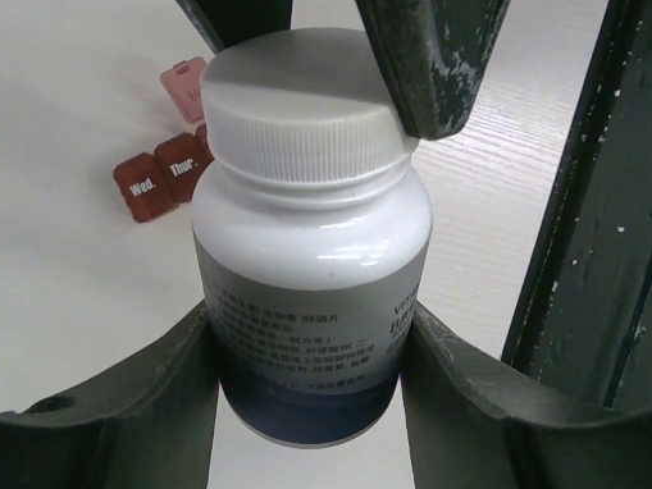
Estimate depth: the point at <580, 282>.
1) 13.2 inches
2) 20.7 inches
1
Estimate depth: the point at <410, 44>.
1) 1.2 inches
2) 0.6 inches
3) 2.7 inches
3
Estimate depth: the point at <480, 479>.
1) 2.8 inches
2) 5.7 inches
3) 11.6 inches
1
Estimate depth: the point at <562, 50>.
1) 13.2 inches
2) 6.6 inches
1
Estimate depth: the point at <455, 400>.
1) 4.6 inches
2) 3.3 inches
2
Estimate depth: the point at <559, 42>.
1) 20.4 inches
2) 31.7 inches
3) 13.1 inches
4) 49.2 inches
3
